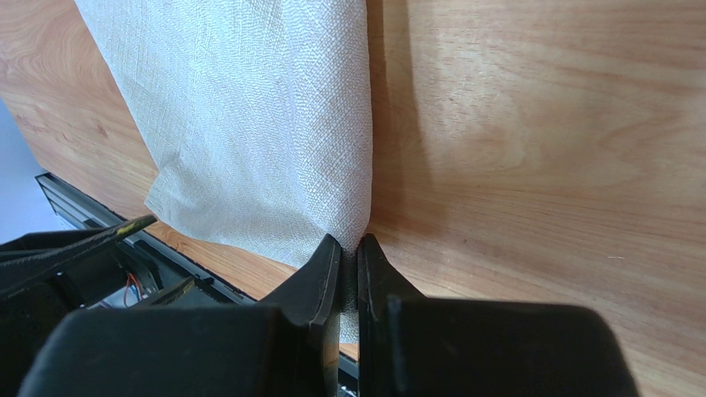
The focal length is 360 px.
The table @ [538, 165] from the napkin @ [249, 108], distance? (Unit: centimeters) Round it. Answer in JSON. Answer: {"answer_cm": 13}
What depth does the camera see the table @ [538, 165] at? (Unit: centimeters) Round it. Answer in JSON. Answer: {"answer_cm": 11}
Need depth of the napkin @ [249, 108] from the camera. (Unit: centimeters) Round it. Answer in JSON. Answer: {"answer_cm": 17}
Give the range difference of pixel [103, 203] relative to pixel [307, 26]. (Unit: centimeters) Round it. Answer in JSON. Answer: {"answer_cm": 33}
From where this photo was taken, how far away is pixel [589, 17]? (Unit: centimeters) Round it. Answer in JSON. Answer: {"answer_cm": 9}
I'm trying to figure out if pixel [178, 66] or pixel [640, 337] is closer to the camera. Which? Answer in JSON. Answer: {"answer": "pixel [640, 337]"}
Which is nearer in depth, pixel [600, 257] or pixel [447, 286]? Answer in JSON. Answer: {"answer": "pixel [600, 257]"}
